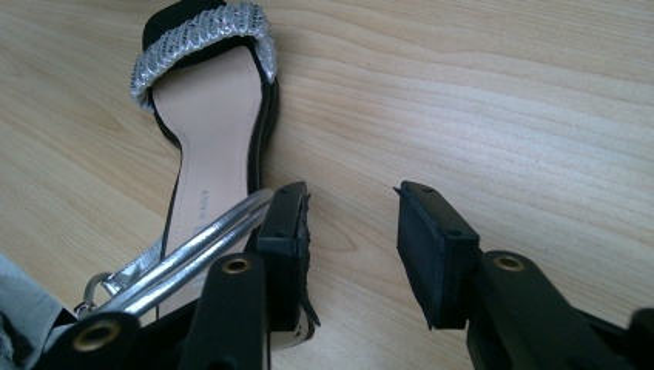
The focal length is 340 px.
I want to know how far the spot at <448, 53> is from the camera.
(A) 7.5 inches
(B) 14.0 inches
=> (A) 7.5 inches
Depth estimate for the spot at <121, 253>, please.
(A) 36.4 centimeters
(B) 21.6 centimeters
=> (B) 21.6 centimeters
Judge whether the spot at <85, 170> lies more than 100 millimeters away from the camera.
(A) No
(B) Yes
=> (B) Yes
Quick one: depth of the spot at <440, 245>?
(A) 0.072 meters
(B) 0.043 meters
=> (A) 0.072 meters
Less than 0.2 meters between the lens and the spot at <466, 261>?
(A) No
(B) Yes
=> (B) Yes
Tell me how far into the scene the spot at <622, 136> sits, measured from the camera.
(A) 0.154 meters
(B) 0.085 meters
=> (A) 0.154 meters
